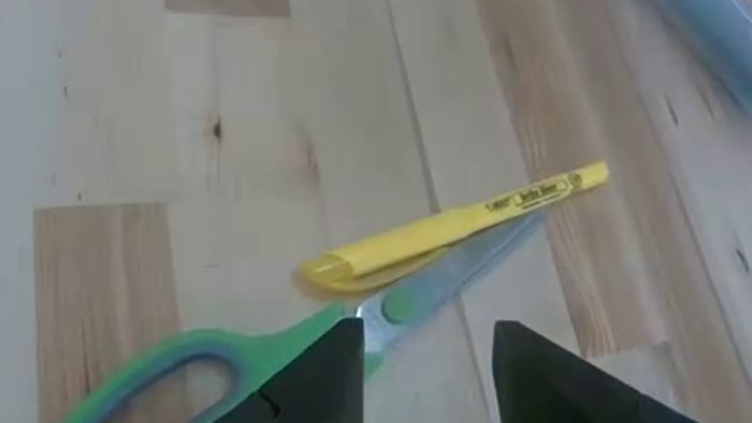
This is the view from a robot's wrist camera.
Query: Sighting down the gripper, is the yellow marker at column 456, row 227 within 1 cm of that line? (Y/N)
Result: N
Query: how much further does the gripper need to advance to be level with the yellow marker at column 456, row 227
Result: Around 10 cm
